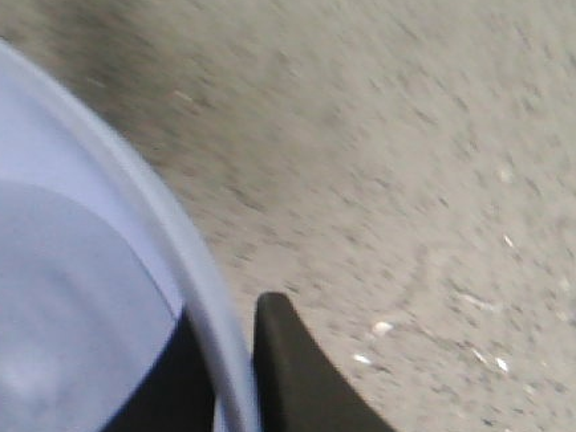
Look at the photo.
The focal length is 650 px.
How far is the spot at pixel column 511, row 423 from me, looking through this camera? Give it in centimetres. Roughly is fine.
The spot at pixel column 511, row 423 lies at roughly 22 cm from the camera.

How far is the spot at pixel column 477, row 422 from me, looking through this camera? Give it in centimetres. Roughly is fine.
The spot at pixel column 477, row 422 lies at roughly 22 cm from the camera.

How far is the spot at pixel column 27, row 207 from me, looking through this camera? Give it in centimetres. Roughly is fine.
The spot at pixel column 27, row 207 lies at roughly 15 cm from the camera.

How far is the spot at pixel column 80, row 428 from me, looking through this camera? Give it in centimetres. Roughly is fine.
The spot at pixel column 80, row 428 lies at roughly 16 cm from the camera.

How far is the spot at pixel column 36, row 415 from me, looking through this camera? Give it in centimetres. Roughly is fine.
The spot at pixel column 36, row 415 lies at roughly 16 cm from the camera.

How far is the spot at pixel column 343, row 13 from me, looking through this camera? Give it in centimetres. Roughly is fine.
The spot at pixel column 343, row 13 lies at roughly 23 cm from the camera.

